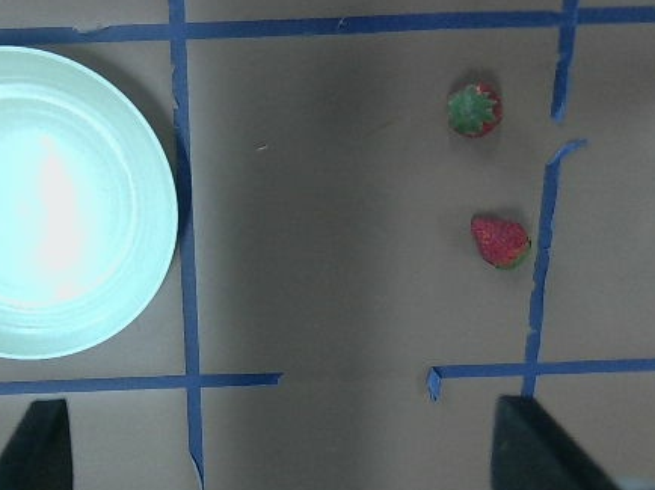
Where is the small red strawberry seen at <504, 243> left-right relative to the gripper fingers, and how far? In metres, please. right by 0.156 metres
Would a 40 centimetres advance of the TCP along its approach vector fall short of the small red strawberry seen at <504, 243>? no
